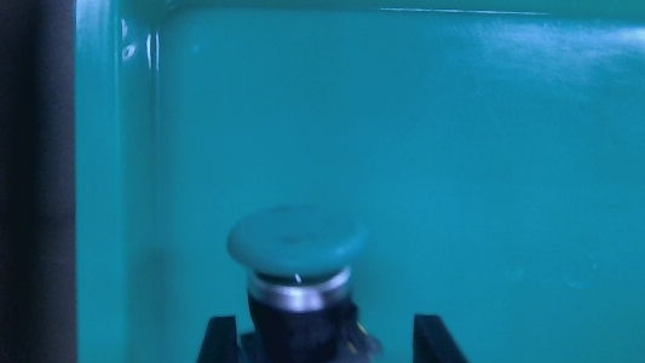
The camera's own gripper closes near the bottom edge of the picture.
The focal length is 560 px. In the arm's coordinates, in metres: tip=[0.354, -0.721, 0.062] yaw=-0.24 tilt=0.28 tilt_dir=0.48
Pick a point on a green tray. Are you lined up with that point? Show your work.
Green tray: at (454, 85)
Spot straight below the gripper: (325, 351)
Offset right in the image ≈ 0.073 m
Offset up in the image ≈ 0.089 m
Image right, in the arm's axes = (cos(yaw), sin(yaw)) = (cos(-0.24), sin(-0.24)) = (0.971, -0.238)
Image up, in the arm's axes = (-sin(yaw), cos(yaw)) = (0.238, 0.971)
Move = offset right × image right + offset up × image up = 0.073 × (0.971, -0.238) + 0.089 × (0.238, 0.971) = (0.092, 0.069) m
Target = tip + move = (0.354, -0.721) + (0.092, 0.069) = (0.446, -0.652) m
Distance to move = √(0.092² + 0.069²) = 0.115 m
Lined up (within 0.02 m)? 0.115 ≥ 0.02, so no
